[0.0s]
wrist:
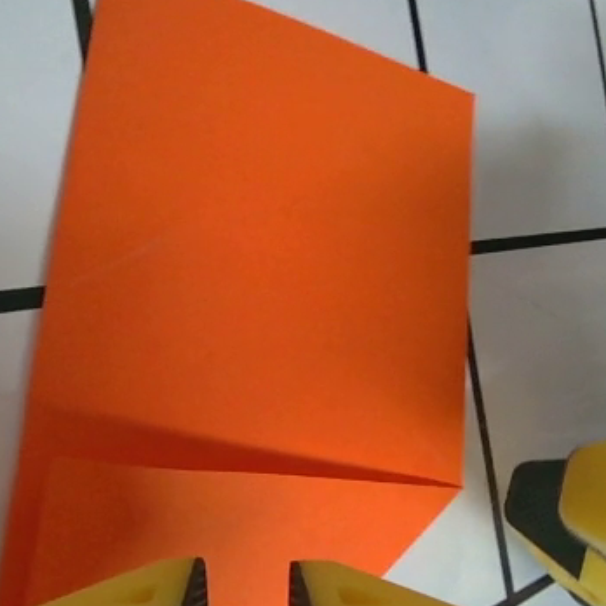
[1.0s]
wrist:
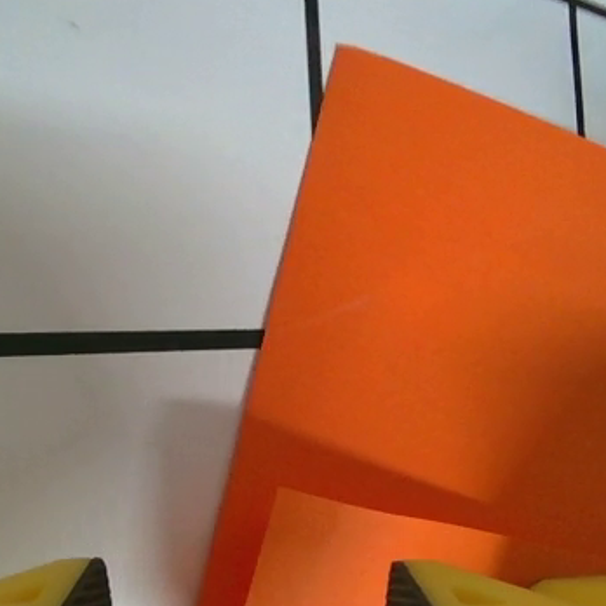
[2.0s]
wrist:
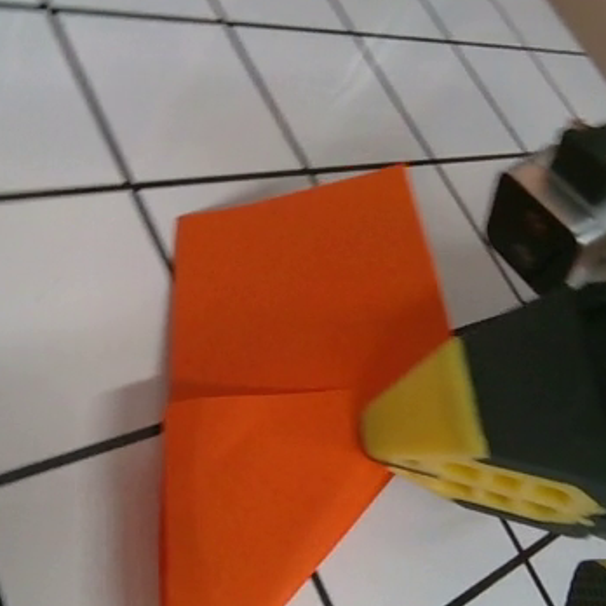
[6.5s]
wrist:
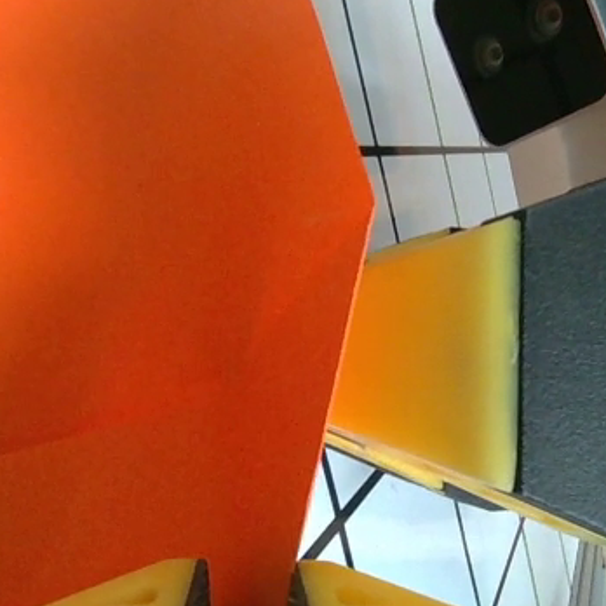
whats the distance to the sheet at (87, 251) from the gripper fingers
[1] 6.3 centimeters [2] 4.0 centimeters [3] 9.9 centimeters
1

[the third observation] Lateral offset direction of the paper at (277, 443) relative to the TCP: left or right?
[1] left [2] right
2

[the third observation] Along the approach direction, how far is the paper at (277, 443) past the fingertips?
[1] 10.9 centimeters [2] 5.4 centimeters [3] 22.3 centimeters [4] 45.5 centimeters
1

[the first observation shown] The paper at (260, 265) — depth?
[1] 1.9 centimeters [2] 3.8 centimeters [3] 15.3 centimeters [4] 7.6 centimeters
3

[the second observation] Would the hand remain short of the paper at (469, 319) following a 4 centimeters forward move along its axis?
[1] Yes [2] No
1

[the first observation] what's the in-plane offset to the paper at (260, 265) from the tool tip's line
0.3 centimeters to the right; 1.9 centimeters up

